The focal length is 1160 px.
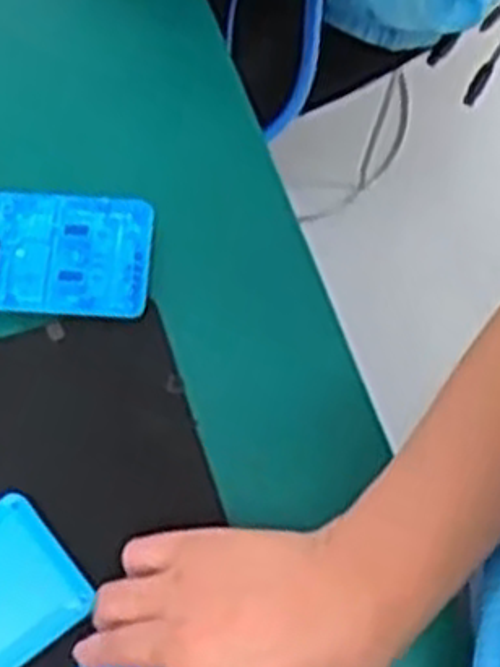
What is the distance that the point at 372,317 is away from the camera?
1.534 metres

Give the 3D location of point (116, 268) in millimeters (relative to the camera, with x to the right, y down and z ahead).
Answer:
(-71, -34, 605)

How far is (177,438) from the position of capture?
0.591 meters

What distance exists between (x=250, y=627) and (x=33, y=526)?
0.480 ft

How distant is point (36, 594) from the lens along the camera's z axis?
0.538m

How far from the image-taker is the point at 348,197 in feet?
4.862

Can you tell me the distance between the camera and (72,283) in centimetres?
60.0

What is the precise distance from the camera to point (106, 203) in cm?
62.0

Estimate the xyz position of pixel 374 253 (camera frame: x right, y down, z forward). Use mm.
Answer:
(160, -103, 1521)

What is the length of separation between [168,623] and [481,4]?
38.4 cm

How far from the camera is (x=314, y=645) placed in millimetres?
443

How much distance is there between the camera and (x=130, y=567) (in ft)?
1.619

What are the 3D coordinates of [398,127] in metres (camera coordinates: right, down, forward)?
(0.181, -0.253, 1.450)

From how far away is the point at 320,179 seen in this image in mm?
1458
